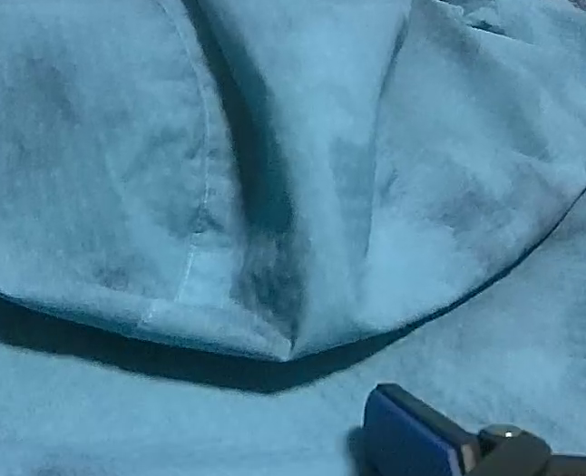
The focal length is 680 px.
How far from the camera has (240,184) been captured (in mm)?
185

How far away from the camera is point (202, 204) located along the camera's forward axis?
0.182 m

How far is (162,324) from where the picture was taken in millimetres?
161

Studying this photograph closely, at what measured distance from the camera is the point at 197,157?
0.184m
